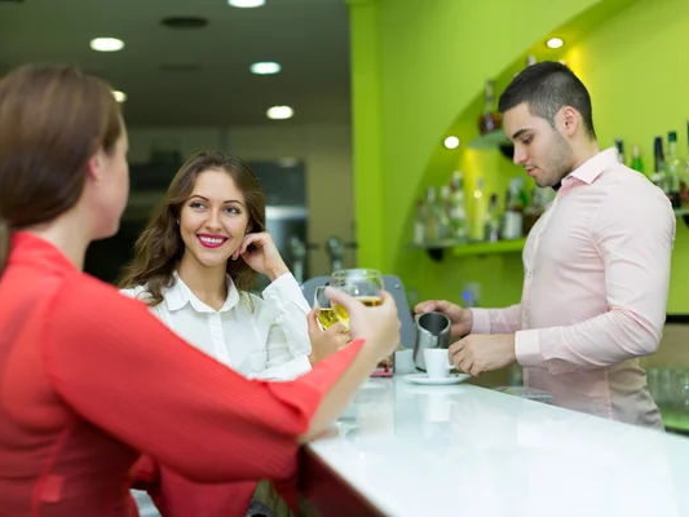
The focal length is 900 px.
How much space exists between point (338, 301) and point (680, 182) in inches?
79.5

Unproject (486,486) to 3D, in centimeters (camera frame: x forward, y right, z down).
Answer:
(103, 16, 26)

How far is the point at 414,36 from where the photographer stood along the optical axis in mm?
4980

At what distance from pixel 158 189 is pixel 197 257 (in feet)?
23.9

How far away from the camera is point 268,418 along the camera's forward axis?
42.0 inches

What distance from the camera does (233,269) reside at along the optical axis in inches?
99.7

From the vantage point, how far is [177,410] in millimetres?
1013

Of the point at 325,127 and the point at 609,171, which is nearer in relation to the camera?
the point at 609,171

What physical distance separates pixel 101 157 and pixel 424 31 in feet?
12.9

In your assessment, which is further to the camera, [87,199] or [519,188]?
[519,188]

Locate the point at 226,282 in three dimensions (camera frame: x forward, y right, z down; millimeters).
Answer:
(2460, -323, 66)

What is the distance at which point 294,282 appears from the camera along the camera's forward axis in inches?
93.4

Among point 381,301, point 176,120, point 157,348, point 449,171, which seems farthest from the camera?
point 176,120

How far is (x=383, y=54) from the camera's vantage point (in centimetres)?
540

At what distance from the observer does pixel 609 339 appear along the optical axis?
212 centimetres

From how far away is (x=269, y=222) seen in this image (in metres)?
9.75

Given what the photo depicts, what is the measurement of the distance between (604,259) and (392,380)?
612mm

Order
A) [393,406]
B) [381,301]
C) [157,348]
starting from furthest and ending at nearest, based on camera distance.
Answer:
[393,406], [381,301], [157,348]

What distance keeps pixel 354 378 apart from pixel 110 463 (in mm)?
338

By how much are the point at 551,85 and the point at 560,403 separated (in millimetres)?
845

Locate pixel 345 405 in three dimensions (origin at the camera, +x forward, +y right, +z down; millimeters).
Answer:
(1246, 2, 204)

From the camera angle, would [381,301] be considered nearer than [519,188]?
Yes

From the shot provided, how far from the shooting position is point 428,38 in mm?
4770
